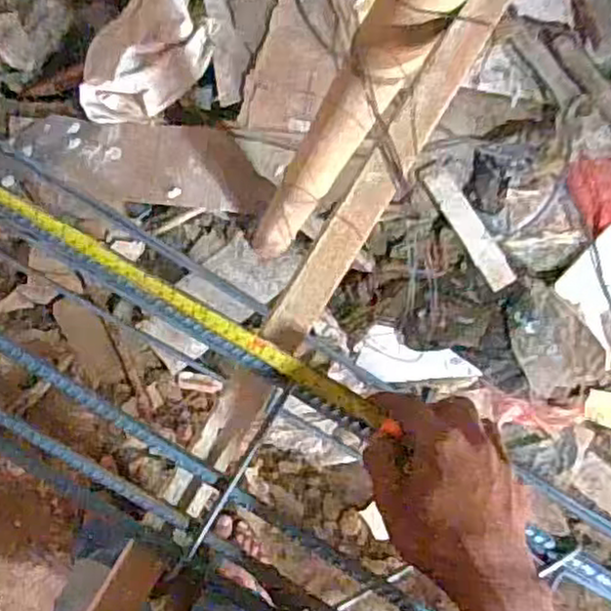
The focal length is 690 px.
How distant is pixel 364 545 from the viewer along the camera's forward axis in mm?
535

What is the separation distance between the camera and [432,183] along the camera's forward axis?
1.40 metres

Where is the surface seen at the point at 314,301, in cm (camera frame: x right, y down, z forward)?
(0.3, -0.2, 56.5)

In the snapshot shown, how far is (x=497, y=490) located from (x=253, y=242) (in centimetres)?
104.2

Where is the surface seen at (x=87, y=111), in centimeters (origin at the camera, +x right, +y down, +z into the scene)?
(-46.0, -40.4, 140.3)

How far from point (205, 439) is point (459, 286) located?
93.8cm

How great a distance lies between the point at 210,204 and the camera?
1429 mm

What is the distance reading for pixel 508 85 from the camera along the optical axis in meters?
1.45

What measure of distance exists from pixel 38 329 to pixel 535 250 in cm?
111.7

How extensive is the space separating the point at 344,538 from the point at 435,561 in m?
0.11

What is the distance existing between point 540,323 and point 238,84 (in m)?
0.73

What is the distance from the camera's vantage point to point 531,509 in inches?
55.46

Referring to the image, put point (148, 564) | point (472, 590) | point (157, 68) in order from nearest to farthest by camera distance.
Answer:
point (472, 590) < point (148, 564) < point (157, 68)

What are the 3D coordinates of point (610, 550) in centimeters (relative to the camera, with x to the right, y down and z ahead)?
(54.8, 46.4, 140.1)

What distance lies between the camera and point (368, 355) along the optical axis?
1.41m

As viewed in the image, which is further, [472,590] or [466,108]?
[466,108]

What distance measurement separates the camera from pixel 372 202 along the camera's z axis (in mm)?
591

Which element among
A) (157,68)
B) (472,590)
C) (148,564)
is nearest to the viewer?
(472,590)

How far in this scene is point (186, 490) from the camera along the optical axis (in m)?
0.51

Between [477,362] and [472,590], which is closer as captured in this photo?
[472,590]

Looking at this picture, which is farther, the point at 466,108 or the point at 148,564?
the point at 466,108

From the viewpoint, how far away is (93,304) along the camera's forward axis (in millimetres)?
514

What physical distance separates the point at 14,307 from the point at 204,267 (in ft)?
3.11
